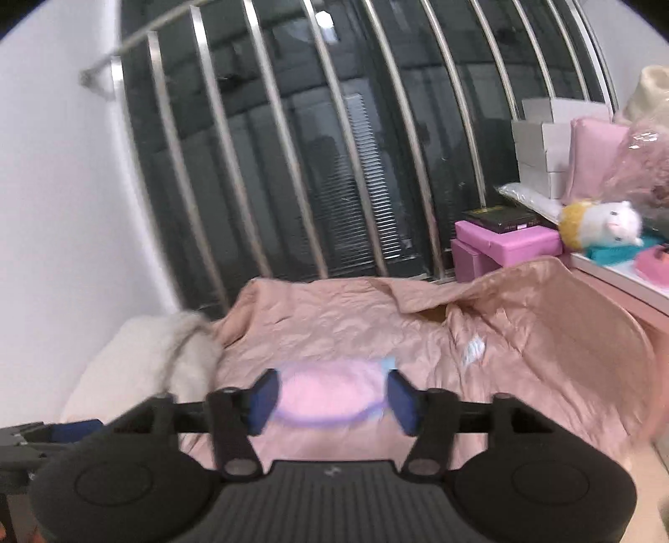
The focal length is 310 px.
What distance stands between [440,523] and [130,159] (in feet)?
3.327

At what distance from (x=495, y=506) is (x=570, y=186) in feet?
1.755

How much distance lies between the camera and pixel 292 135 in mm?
637

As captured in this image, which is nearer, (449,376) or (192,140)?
(449,376)

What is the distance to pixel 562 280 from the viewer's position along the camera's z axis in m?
0.286

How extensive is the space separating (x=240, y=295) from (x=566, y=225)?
0.629m

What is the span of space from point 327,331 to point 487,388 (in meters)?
0.328

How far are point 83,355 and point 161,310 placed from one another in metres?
0.345

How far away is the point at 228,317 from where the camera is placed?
2.171 ft

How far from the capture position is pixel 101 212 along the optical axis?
2.067 ft

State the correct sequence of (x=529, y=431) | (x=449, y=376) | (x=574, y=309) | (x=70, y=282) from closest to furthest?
(x=529, y=431) < (x=574, y=309) < (x=449, y=376) < (x=70, y=282)

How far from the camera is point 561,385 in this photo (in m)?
0.267

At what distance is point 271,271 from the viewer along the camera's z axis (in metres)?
0.743

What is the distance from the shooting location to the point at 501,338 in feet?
1.340

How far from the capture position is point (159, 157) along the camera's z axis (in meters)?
0.681

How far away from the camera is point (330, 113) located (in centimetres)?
63.1

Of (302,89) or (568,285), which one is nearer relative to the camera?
(568,285)

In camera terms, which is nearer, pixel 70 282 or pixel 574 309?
pixel 574 309

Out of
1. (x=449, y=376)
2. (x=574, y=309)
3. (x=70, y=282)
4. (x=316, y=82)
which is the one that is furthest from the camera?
(x=316, y=82)

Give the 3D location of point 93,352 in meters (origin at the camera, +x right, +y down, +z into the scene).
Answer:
(-0.559, 0.116, 0.550)

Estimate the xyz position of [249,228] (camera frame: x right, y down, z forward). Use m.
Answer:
(-0.193, -0.165, 0.667)

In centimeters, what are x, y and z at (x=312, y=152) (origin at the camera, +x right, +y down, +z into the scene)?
(-5.4, -34.8, 66.5)

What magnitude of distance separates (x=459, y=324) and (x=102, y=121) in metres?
1.046
